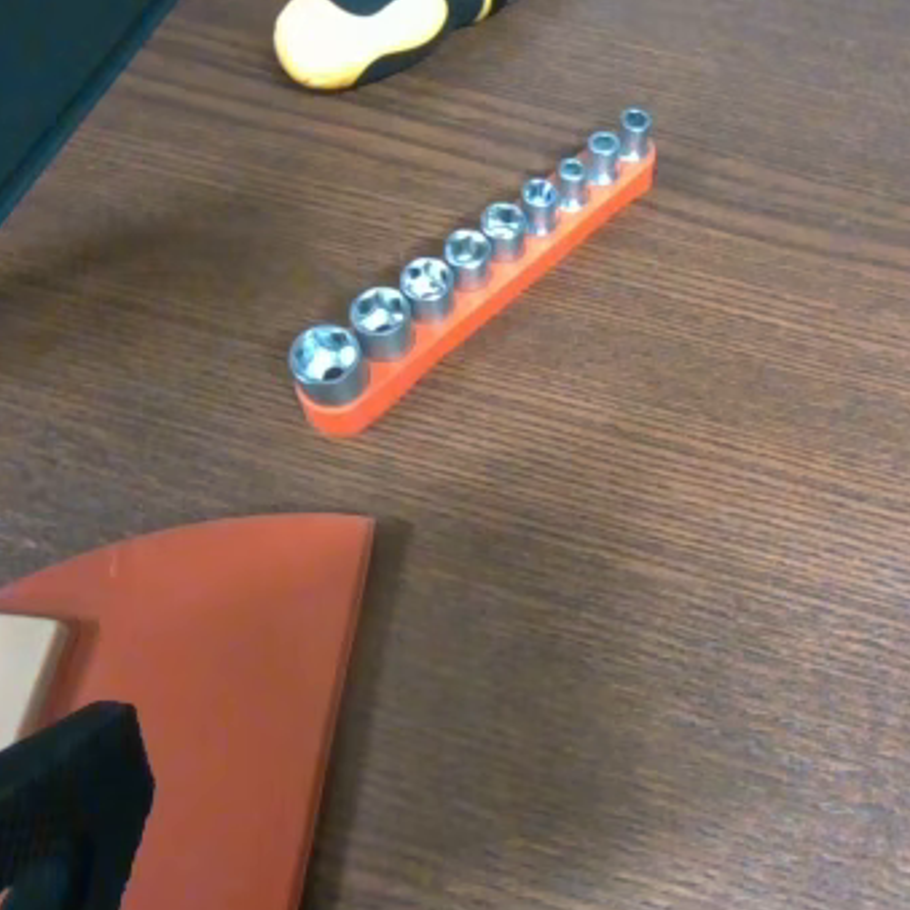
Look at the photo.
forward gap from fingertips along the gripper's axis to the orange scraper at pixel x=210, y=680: 0.063 meters
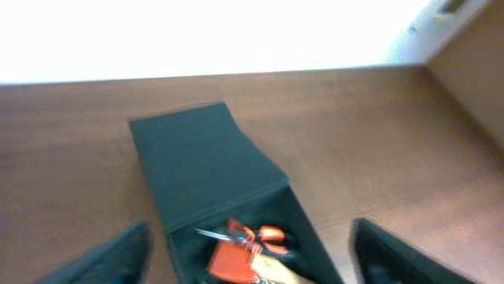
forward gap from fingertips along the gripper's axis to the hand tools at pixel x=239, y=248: 0.206 meters
